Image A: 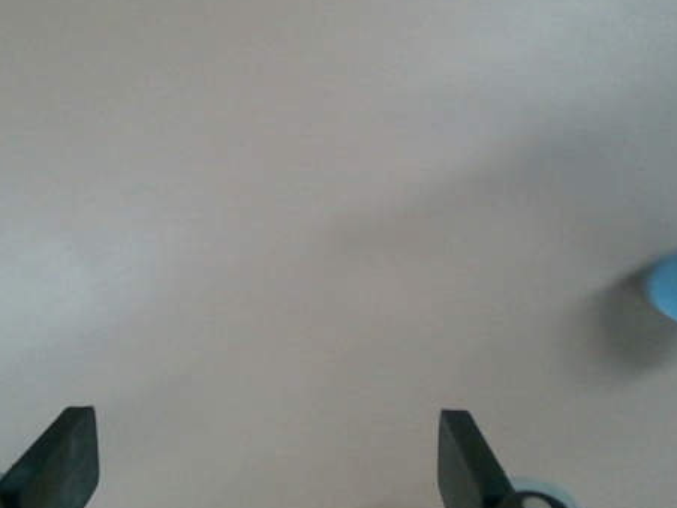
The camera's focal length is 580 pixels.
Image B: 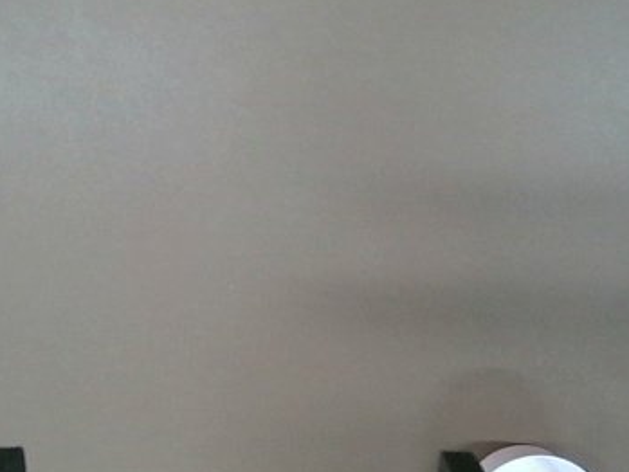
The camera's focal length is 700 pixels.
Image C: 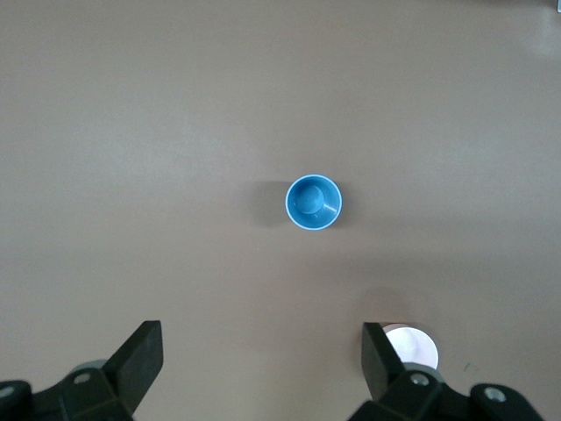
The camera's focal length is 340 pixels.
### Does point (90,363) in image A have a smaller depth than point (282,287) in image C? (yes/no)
yes

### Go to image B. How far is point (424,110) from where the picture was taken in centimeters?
about 58.7 centimeters

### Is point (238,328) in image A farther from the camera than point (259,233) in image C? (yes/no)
no

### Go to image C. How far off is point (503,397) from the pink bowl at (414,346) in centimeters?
about 59.4 centimeters

